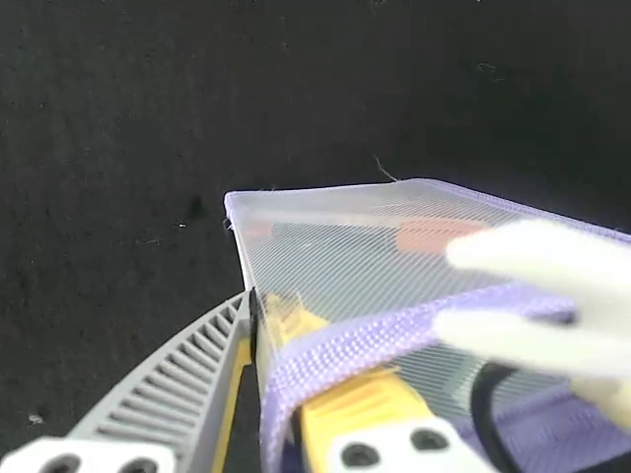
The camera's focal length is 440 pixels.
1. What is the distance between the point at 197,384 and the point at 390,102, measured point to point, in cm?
The segment joining the point at 197,384 and the point at 390,102 has a length of 28.3 centimetres.
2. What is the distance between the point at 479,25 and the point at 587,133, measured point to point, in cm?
The segment joining the point at 479,25 and the point at 587,133 has a length of 11.4 centimetres.
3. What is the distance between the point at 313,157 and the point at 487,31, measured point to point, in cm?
The segment joining the point at 313,157 and the point at 487,31 has a length of 16.5 centimetres.
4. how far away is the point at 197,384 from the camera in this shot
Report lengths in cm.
Looking through the camera, the point at 197,384 is about 9.8 centimetres away.
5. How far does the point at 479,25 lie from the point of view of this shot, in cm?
In this image, the depth of the point at 479,25 is roughly 34.1 centimetres.
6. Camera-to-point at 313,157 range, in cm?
The point at 313,157 appears at a camera distance of 32.9 centimetres.
